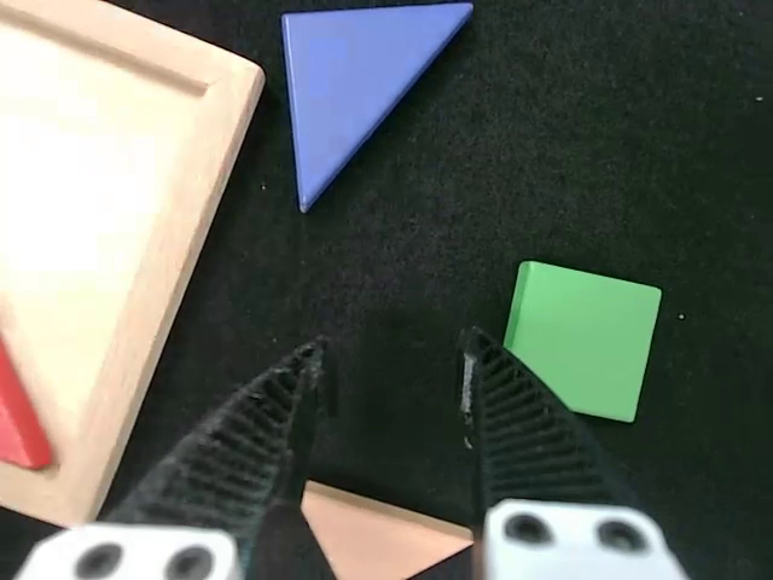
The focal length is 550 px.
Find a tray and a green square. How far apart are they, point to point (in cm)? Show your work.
Tray: at (110, 218), depth ≈ 14.1 cm
Green square: at (582, 342), depth ≈ 13.9 cm
Difference in the image plane ≈ 12.5 cm
Depth difference = 14.1 - 13.9 = 0.2 cm
Distance = √(difference in the image plane² + depth difference²) = √(12.5² + 0.2²) = 12.5 cm
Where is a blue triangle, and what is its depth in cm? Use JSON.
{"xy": [352, 79], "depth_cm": 13.6}
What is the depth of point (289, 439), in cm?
9.6
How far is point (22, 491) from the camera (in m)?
0.139
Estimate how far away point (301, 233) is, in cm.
14.4
